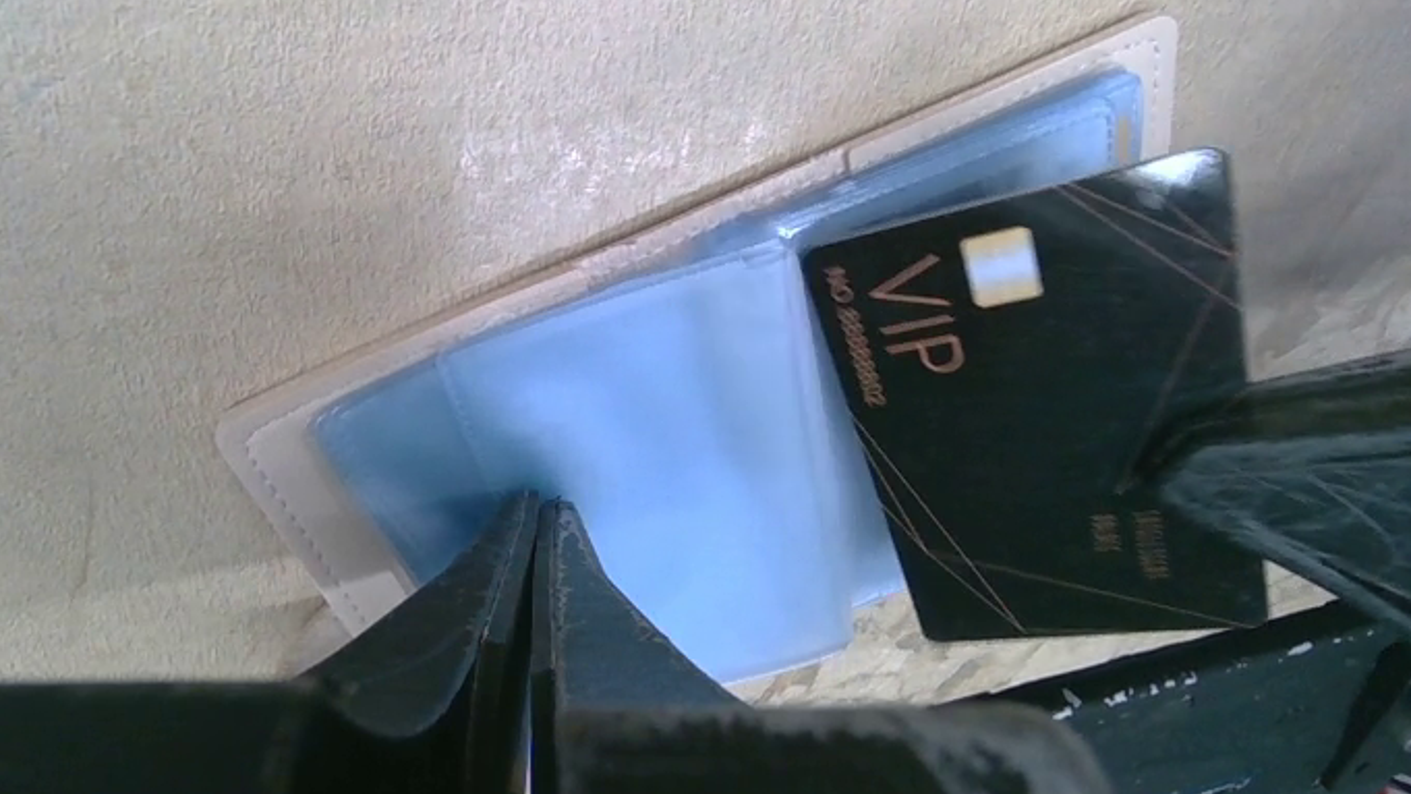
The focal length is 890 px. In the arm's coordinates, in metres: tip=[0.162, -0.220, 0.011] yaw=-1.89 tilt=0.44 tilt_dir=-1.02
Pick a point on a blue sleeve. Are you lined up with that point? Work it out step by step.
Blue sleeve: pixel (626, 403)
Spot straight below the gripper: (530, 496)
Offset right in the picture ≈ 0.015 m
Offset up in the picture ≈ 0.020 m
Picture right, in the arm's axes = (cos(yaw), sin(yaw)) = (cos(-1.89), sin(-1.89)) = (-0.314, -0.949)
Picture up, in the arm's axes = (-sin(yaw), cos(yaw)) = (0.949, -0.314)
Move = offset right × picture right + offset up × picture up = 0.015 × (-0.314, -0.949) + 0.020 × (0.949, -0.314) = (0.014, -0.021) m
Goal = tip + move = (0.162, -0.220) + (0.014, -0.021) = (0.176, -0.241) m
Length of the move = √(0.014² + (-0.021)²) = 0.025 m
Lined up (within 0.02 m)? 0.025 ≥ 0.02, so no
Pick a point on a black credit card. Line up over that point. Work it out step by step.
Black credit card: pixel (1041, 413)
Spot straight below the gripper: (530, 496)
Offset right in the picture ≈ 0.072 m
Offset up in the picture ≈ 0.023 m
Picture right, in the arm's axes = (cos(yaw), sin(yaw)) = (cos(-1.89), sin(-1.89)) = (-0.314, -0.949)
Picture up, in the arm's axes = (-sin(yaw), cos(yaw)) = (0.949, -0.314)
Move = offset right × picture right + offset up × picture up = 0.072 × (-0.314, -0.949) + 0.023 × (0.949, -0.314) = (-0.001, -0.076) m
Goal = tip + move = (0.162, -0.220) + (-0.001, -0.076) = (0.161, -0.296) m
Length of the move = √((-0.001)² + (-0.076)²) = 0.076 m
Already lined up (within 0.02 m)? 0.076 ≥ 0.02, so no
